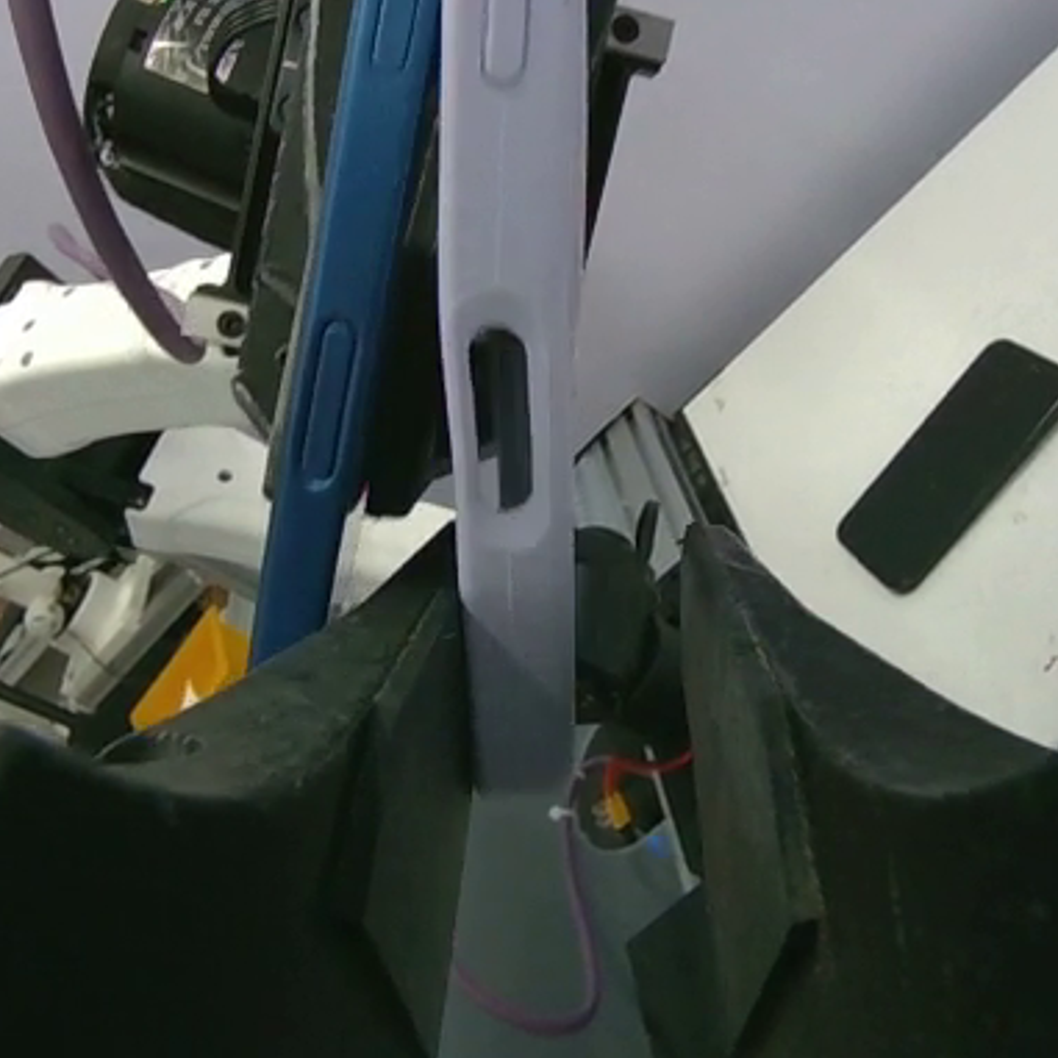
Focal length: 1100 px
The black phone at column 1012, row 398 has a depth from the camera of 58.3 cm.
